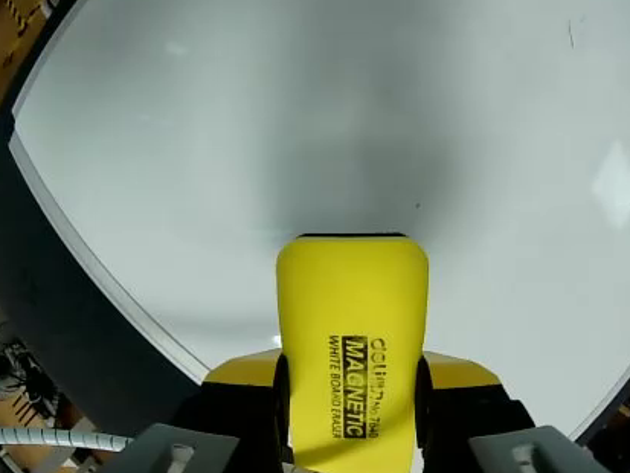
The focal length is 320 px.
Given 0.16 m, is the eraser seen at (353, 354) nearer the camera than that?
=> Yes.
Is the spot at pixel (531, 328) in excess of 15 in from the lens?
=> No.
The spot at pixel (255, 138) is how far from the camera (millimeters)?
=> 165
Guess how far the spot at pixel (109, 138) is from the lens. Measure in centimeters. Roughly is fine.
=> 17
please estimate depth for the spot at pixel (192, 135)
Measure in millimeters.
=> 167
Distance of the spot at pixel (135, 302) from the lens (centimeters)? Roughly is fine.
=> 19
